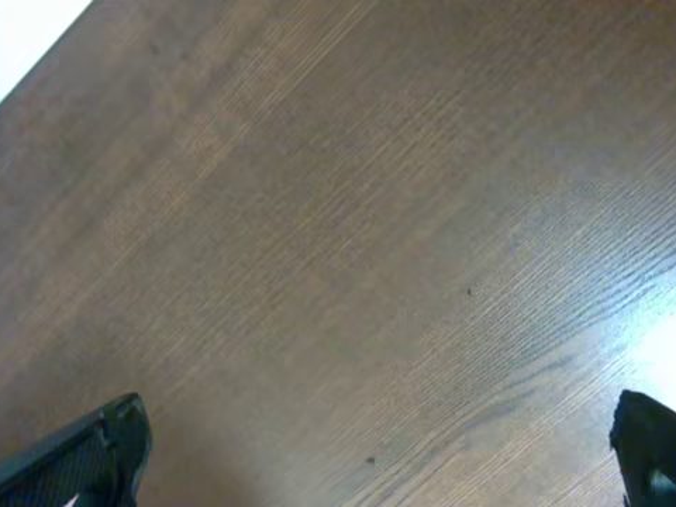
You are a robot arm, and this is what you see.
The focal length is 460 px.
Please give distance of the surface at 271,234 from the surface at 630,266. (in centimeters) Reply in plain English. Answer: Measured in 3D, the distance from the surface at 271,234 to the surface at 630,266 is 25.1 cm.
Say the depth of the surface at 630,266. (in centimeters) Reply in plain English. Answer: The surface at 630,266 sits 29.8 cm from the camera.
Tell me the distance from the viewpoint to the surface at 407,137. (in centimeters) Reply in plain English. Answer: Measured from the camera, the surface at 407,137 is 31.5 cm away.
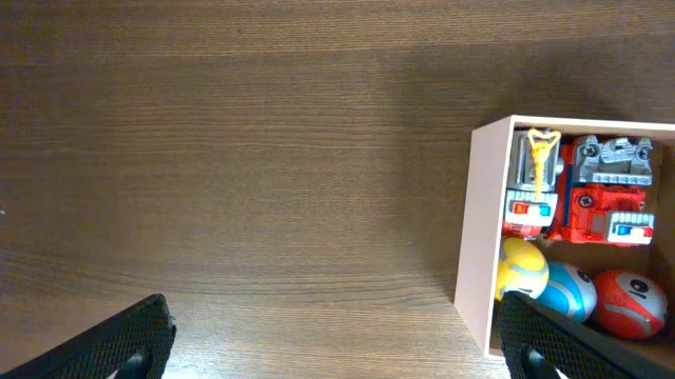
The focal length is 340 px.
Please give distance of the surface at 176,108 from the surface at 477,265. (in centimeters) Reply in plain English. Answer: Measured in 3D, the distance from the surface at 176,108 to the surface at 477,265 is 35.9 cm.
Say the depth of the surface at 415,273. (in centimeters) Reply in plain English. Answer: The surface at 415,273 sits 37.1 cm from the camera.
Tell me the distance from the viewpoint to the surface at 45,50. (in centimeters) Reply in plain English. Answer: Measured from the camera, the surface at 45,50 is 40.5 cm away.
